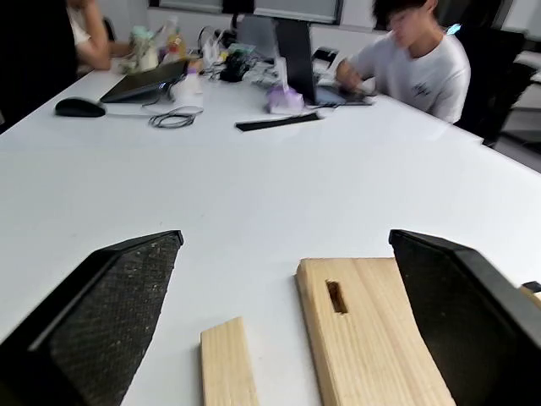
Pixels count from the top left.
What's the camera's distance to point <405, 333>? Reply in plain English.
The estimated depth of point <405, 333> from the camera is 0.222 m.
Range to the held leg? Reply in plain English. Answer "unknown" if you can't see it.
unknown
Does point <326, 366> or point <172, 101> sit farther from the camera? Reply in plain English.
Between point <326, 366> and point <172, 101>, the greater distance from the camera belongs to point <172, 101>.
